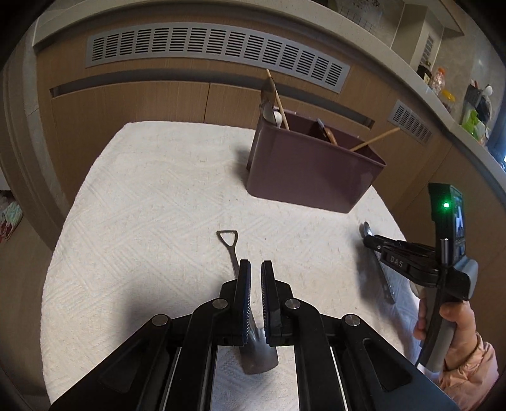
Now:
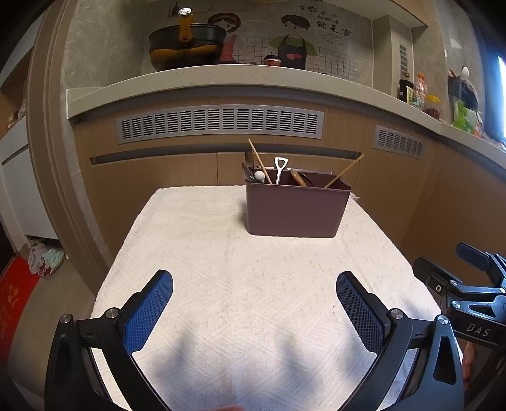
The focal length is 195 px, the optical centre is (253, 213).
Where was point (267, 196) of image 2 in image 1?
[287, 147]
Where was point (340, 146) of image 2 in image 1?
[356, 108]
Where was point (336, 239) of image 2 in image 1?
[350, 215]
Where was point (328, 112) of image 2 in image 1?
[355, 68]
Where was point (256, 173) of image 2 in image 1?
[274, 114]
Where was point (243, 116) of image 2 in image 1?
[254, 44]
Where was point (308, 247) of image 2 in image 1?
[323, 222]
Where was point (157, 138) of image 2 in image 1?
[135, 59]
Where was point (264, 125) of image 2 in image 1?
[279, 60]
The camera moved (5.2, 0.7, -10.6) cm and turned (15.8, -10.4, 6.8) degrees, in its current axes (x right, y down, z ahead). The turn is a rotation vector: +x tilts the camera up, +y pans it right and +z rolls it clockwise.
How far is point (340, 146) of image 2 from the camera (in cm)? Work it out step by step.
Match in image 1: (356, 108)
Lens distortion: too large to triangulate
Estimated depth ≈ 51.6 cm
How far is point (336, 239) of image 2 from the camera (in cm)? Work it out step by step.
Match in image 1: (350, 215)
Lens distortion: too large to triangulate
Estimated depth ≈ 35.9 cm
